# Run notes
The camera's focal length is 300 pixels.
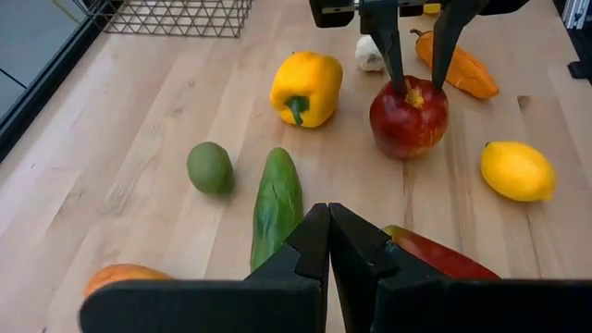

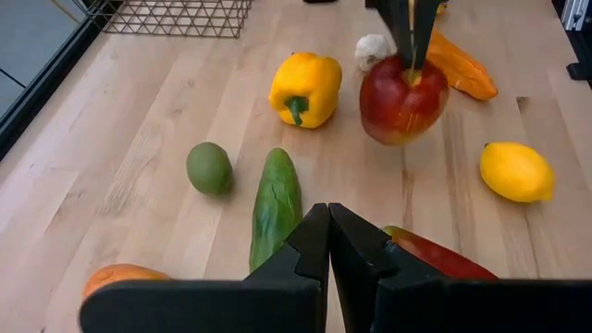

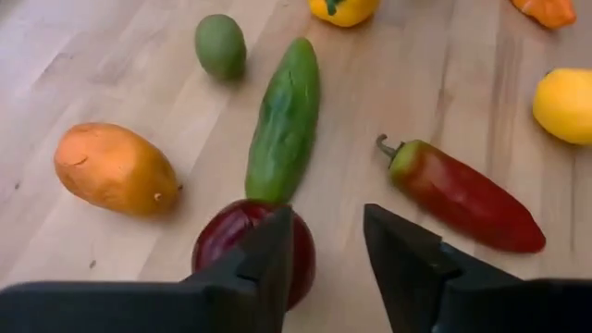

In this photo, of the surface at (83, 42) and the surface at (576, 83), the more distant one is the surface at (83, 42).
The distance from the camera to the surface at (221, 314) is 44 millimetres.
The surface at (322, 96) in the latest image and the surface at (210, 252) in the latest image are 182 millimetres apart.
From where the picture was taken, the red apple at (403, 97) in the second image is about 247 millimetres away.
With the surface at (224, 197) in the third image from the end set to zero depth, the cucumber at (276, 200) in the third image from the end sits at -49 millimetres.
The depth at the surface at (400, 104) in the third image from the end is 275 millimetres.
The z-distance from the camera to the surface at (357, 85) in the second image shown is 399 millimetres.
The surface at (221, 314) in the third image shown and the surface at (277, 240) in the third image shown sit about 36 millimetres from each other.
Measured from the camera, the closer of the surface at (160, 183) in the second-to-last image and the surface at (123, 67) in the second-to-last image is the surface at (160, 183) in the second-to-last image.
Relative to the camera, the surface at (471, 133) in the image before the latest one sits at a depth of 348 millimetres.
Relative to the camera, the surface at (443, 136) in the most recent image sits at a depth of 264 millimetres.
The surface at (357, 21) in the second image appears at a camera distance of 470 millimetres.
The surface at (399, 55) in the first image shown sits 256 millimetres from the camera.
